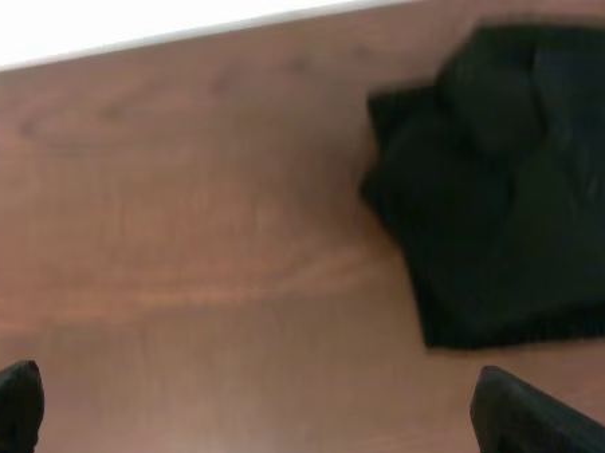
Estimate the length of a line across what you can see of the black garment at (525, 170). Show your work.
Real size ≈ 25.3 cm
Edges: (513, 25), (540, 339)
Size in pixels = sqrt((540 - 513)^2 + (339 - 25)^2) = 315 px
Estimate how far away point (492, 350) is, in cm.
37.7
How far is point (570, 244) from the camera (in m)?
0.31
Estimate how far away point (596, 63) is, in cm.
32.3
